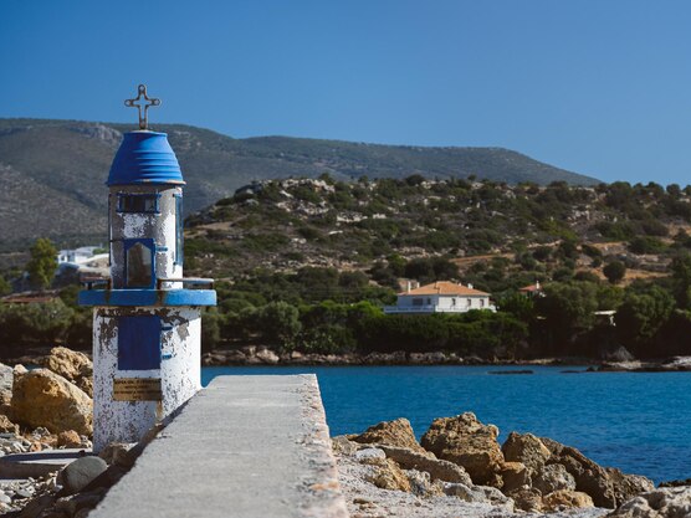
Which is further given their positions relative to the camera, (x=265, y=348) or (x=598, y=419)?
(x=265, y=348)

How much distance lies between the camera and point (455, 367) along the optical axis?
7832 centimetres

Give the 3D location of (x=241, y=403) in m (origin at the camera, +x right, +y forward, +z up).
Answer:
(-0.80, 10.51, -1.11)

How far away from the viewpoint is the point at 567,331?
260ft

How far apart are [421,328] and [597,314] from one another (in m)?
10.1

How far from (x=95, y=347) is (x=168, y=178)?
1687 millimetres

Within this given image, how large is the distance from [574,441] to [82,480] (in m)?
23.7

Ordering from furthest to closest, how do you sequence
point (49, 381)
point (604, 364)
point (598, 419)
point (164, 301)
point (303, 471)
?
point (604, 364) → point (598, 419) → point (49, 381) → point (164, 301) → point (303, 471)

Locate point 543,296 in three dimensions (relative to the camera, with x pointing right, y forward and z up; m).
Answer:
(11.36, 77.83, -2.14)

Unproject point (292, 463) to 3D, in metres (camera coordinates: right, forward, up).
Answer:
(-0.28, 7.22, -1.09)

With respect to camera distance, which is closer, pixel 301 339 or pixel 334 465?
pixel 334 465

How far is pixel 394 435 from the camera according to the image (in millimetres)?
14761

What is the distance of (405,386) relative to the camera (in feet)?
192

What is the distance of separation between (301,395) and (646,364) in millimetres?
67049

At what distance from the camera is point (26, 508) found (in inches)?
398

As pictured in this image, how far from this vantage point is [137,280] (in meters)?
12.4

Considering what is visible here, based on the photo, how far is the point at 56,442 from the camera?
46.3ft

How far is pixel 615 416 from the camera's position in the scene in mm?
40827

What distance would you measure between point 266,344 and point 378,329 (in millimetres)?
7070

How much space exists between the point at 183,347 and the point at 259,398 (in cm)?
167

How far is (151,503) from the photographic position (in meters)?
6.12

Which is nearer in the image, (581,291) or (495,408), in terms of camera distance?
(495,408)

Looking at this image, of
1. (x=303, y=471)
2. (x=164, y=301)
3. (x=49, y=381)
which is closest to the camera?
(x=303, y=471)
